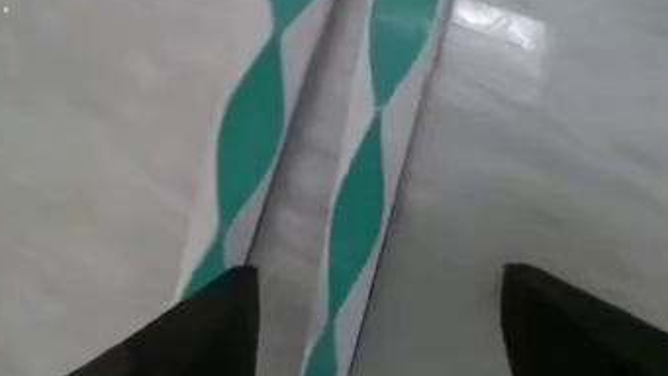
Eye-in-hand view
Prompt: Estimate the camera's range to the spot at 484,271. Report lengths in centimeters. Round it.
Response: 11 cm

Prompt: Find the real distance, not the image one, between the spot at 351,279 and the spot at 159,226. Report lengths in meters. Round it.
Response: 0.04 m

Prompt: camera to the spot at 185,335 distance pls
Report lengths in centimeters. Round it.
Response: 8 cm

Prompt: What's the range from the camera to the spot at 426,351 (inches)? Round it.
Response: 5 in

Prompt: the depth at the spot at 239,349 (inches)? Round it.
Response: 3 in

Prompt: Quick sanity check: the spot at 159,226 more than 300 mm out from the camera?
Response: no

